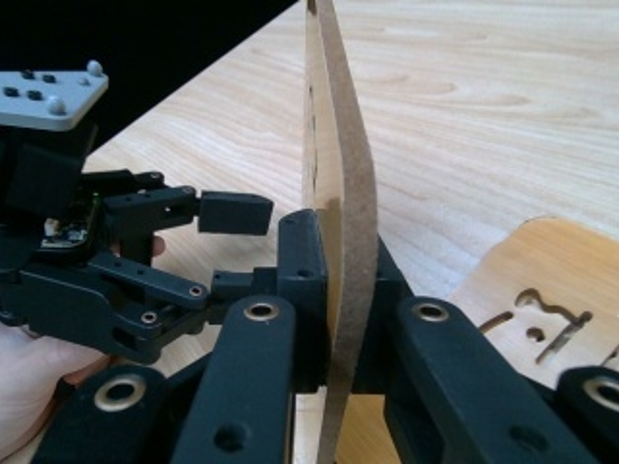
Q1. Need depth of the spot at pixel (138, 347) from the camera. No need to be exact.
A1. about 152 millimeters

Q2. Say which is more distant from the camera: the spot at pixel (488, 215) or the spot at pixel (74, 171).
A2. the spot at pixel (488, 215)

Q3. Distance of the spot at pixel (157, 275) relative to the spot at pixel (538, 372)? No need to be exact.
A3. about 144 millimeters

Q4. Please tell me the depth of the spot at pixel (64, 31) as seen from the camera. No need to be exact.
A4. about 673 millimeters

